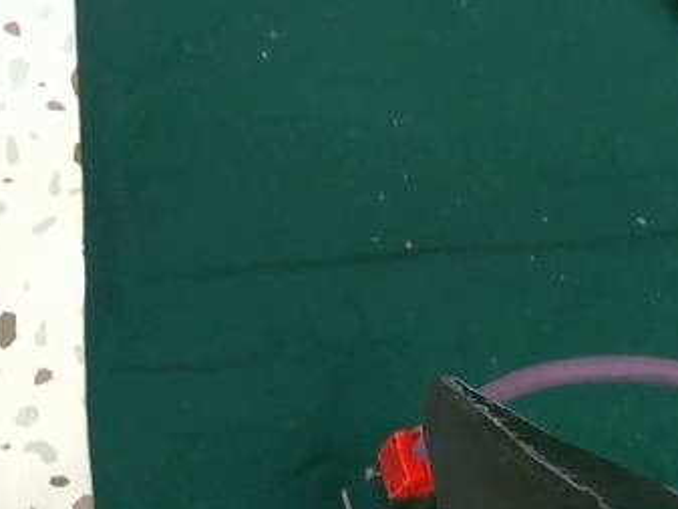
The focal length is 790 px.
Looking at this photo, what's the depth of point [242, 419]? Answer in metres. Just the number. 0.422
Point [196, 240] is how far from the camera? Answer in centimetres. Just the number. 43.4
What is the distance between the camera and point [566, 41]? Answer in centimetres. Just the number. 46.8
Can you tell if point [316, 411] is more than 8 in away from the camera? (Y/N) Y.
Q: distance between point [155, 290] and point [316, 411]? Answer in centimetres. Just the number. 11.0
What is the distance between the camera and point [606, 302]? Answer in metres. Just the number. 0.447
